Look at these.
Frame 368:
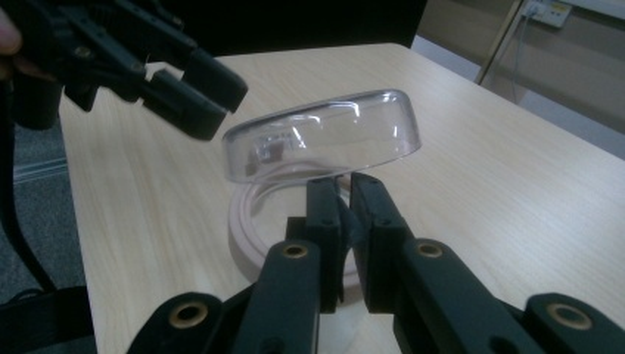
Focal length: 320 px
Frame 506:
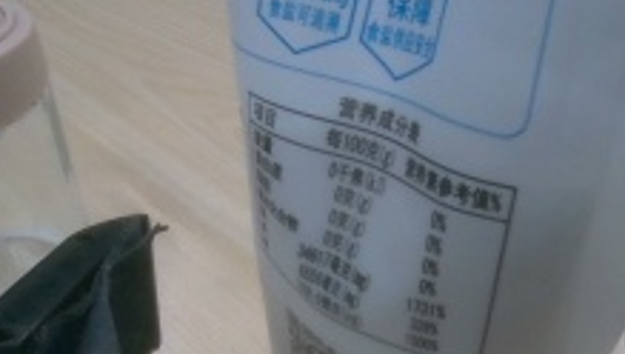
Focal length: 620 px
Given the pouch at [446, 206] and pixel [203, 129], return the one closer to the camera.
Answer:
Going with the pouch at [446, 206].
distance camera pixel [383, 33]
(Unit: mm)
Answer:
Its depth is about 69 mm.
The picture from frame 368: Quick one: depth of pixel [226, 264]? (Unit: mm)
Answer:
Roughly 222 mm from the viewpoint.
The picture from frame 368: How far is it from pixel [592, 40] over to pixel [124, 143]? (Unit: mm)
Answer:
Roughly 1641 mm.
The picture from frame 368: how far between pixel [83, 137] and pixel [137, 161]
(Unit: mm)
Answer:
That's roughly 64 mm.
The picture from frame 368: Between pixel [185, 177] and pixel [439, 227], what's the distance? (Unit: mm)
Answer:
The distance is about 227 mm.
